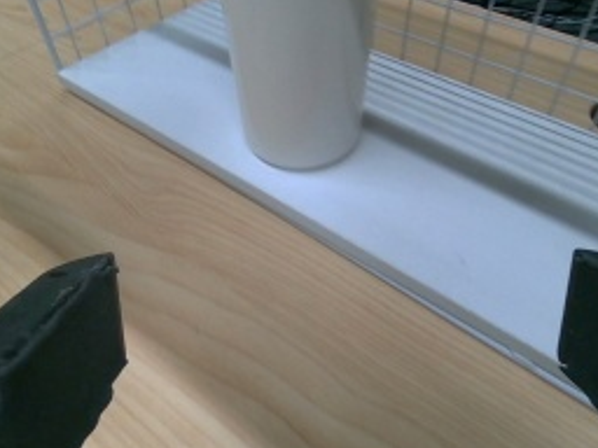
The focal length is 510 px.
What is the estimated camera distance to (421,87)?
32.4 cm

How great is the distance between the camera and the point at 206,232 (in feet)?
0.867

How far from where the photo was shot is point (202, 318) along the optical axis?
0.230m

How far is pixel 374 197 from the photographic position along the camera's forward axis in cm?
25.7

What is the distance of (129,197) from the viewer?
28.3 centimetres

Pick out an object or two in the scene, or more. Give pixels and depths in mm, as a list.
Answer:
- open cup [300, 54]: 216 mm

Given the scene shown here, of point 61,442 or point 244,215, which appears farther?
point 244,215

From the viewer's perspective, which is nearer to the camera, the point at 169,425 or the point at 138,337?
the point at 169,425

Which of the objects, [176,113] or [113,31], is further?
[113,31]

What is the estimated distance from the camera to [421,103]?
1.024ft

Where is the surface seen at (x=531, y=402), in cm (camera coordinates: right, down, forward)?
(9.3, 7.2, 20.1)

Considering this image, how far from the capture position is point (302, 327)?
226 millimetres

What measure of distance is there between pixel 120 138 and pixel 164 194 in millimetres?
63

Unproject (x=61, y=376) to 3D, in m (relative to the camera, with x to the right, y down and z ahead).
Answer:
(-0.032, 0.021, 0.068)

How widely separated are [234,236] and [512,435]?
15.4 cm

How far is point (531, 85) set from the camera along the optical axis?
35.0cm

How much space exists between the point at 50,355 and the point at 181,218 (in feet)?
0.684
